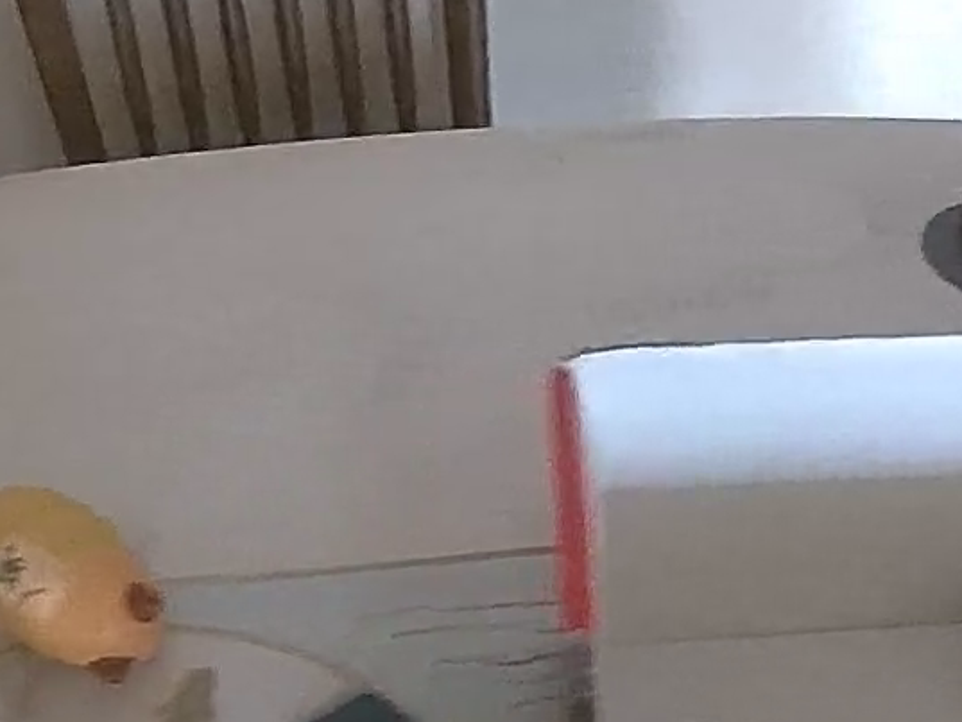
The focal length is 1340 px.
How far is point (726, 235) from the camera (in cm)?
57.0
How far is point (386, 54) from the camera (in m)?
1.264
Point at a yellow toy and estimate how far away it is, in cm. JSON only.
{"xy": [38, 558], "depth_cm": 40.5}
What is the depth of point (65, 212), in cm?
66.1
